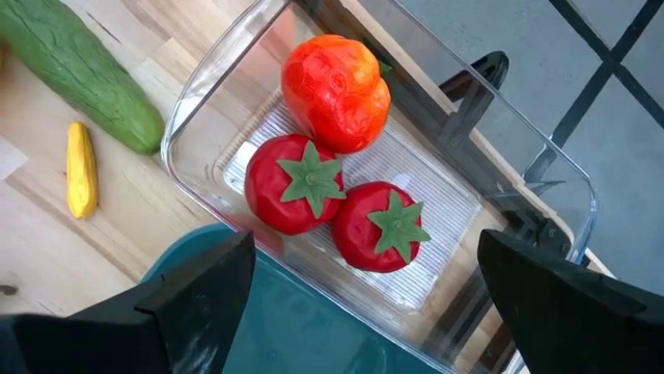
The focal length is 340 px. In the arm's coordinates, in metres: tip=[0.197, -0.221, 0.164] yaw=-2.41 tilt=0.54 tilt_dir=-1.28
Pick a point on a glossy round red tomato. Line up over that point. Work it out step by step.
Glossy round red tomato: pixel (356, 232)
Spot straight below the gripper: (298, 238)
Gap right in the picture: about 0.031 m
Gap up in the picture: about 0.004 m
Picture right, in the arm's axes = (cos(yaw), sin(yaw)) = (cos(-2.41), sin(-2.41)) = (-0.744, -0.668)
Picture up, in the arm's axes = (-sin(yaw), cos(yaw)) = (0.668, -0.744)
Move = gap right * picture right + gap up * picture up = 0.031 * (-0.744, -0.668) + 0.004 * (0.668, -0.744) = (-0.020, -0.024) m
Goal = tip + move = (0.197, -0.221) + (-0.020, -0.024) = (0.177, -0.245) m
Distance to move = sqrt((-0.020)^2 + (-0.024)^2) = 0.031 m
Lined up before moving (within 0.02 m)? 0.031 >= 0.02, so no
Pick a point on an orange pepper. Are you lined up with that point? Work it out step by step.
Orange pepper: pixel (337, 99)
Spot straight below the gripper: (298, 238)
Gap right in the picture: about 0.013 m
Gap up in the picture: about 0.086 m
Picture right, in the arm's axes = (cos(yaw), sin(yaw)) = (cos(-2.41), sin(-2.41)) = (-0.744, -0.668)
Picture up, in the arm's axes = (-sin(yaw), cos(yaw)) = (0.668, -0.744)
Move = gap right * picture right + gap up * picture up = 0.013 * (-0.744, -0.668) + 0.086 * (0.668, -0.744) = (0.048, -0.073) m
Goal = tip + move = (0.197, -0.221) + (0.048, -0.073) = (0.245, -0.294) m
Distance to move = sqrt(0.048^2 + (-0.073)^2) = 0.087 m
Lined up (within 0.02 m)? 0.087 >= 0.02, so no
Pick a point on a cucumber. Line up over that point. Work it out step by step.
Cucumber: pixel (58, 48)
Spot straight below the gripper: (298, 238)
Gap right in the picture: about -0.156 m
Gap up in the picture: about 0.118 m
Picture right, in the arm's axes = (cos(yaw), sin(yaw)) = (cos(-2.41), sin(-2.41)) = (-0.744, -0.668)
Picture up, in the arm's axes = (-sin(yaw), cos(yaw)) = (0.668, -0.744)
Move = gap right * picture right + gap up * picture up = -0.156 * (-0.744, -0.668) + 0.118 * (0.668, -0.744) = (0.195, 0.016) m
Goal = tip + move = (0.197, -0.221) + (0.195, 0.016) = (0.392, -0.205) m
Distance to move = sqrt(0.195^2 + 0.016^2) = 0.196 m
Lined up before moving (within 0.02 m)? 0.196 >= 0.02, so no
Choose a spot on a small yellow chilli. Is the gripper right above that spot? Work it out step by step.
Small yellow chilli: pixel (81, 167)
Spot straight below the gripper: (298, 238)
Gap right in the picture: about -0.150 m
Gap up in the picture: about 0.047 m
Picture right, in the arm's axes = (cos(yaw), sin(yaw)) = (cos(-2.41), sin(-2.41)) = (-0.744, -0.668)
Picture up, in the arm's axes = (-sin(yaw), cos(yaw)) = (0.668, -0.744)
Move = gap right * picture right + gap up * picture up = -0.150 * (-0.744, -0.668) + 0.047 * (0.668, -0.744) = (0.143, 0.065) m
Goal = tip + move = (0.197, -0.221) + (0.143, 0.065) = (0.340, -0.156) m
Distance to move = sqrt(0.143^2 + 0.065^2) = 0.157 m
Lined up (within 0.02 m)? 0.157 >= 0.02, so no
